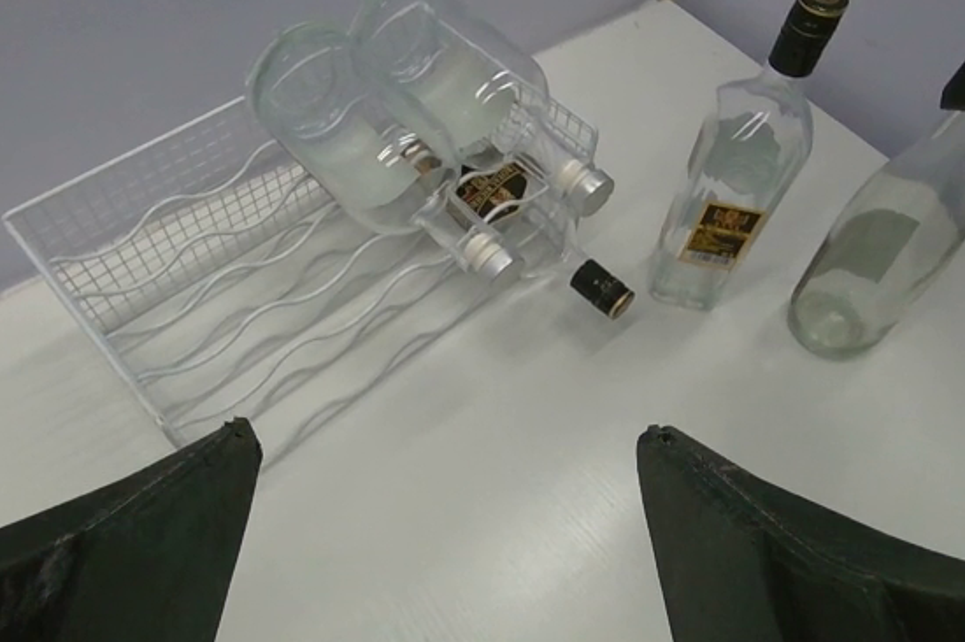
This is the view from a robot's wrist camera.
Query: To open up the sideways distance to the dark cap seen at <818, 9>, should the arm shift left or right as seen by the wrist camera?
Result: Left.
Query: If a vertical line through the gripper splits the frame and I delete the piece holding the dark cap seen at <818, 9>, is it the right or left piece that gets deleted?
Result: Right.
